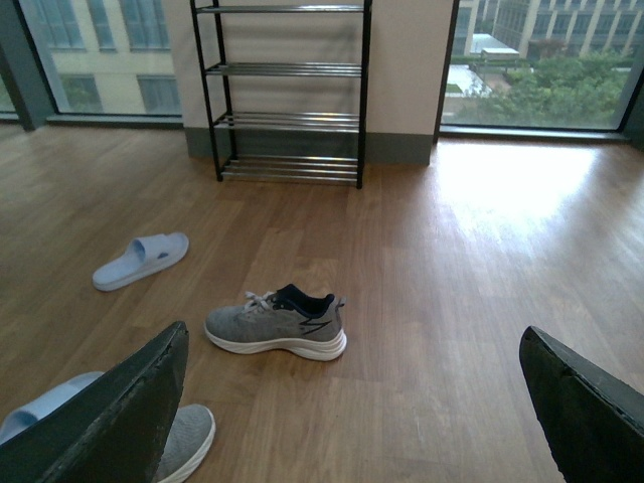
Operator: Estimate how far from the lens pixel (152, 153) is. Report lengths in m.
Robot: ~1.705 m.
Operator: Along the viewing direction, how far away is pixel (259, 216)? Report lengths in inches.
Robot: ~48.3 in.
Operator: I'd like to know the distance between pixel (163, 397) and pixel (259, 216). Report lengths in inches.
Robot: ~45.6 in.
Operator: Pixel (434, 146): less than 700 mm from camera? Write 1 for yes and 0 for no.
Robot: 0
